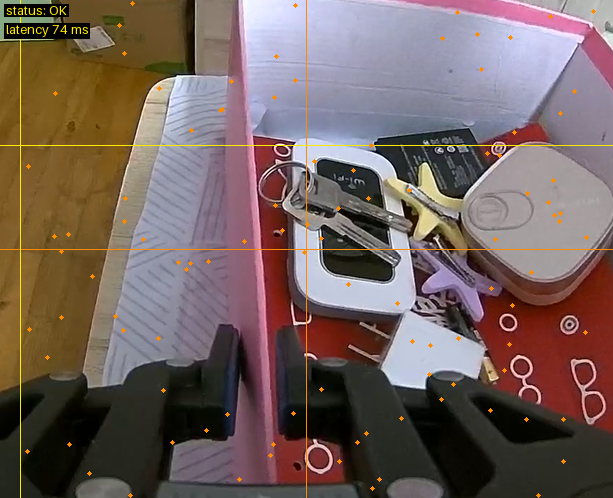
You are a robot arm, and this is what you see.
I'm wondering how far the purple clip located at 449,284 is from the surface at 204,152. 0.146 metres
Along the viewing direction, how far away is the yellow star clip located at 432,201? 0.268 metres
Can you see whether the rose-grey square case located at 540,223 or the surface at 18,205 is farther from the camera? The surface at 18,205
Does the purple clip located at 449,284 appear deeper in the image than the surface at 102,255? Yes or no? No
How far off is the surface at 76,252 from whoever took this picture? 1.050 metres
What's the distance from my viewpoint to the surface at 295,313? 0.231 metres
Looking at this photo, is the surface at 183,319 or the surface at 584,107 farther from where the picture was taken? The surface at 584,107
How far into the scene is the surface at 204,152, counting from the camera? 0.282 metres
